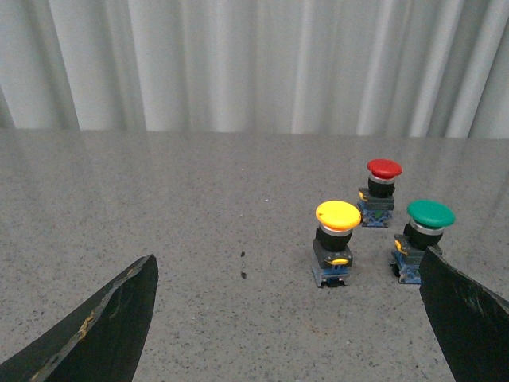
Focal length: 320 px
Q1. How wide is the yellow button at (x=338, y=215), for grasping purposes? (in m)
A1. A grasp on the yellow button at (x=338, y=215) requires a jaw opening of about 0.038 m.

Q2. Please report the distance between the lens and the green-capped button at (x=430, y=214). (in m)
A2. The camera's distance to the green-capped button at (x=430, y=214) comes out to 0.274 m.

